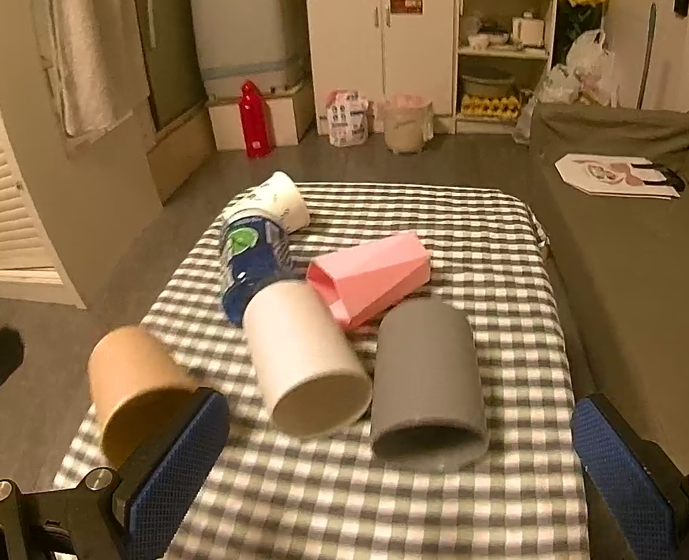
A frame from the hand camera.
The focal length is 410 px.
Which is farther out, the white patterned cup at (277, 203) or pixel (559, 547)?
Checking the white patterned cup at (277, 203) against pixel (559, 547), the farther from the camera turns out to be the white patterned cup at (277, 203).

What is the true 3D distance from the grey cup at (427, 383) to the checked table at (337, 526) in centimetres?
Straight-line distance, the grey cup at (427, 383) to the checked table at (337, 526): 10.8 centimeters.

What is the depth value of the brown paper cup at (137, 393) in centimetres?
The distance from the camera to the brown paper cup at (137, 393) is 21.4 centimeters.

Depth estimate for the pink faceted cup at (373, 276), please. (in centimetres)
The pink faceted cup at (373, 276) is at a depth of 32.6 centimeters.

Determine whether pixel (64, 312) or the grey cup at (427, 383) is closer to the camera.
Looking at pixel (64, 312) and the grey cup at (427, 383), what sits nearer the lens is the grey cup at (427, 383).

